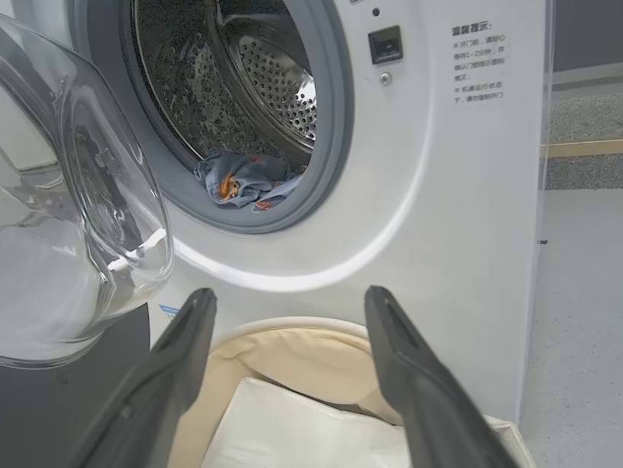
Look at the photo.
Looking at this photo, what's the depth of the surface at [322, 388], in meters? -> 0.483 meters
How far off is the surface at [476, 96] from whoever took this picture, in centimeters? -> 25.4 centimeters
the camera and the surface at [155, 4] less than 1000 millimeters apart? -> yes
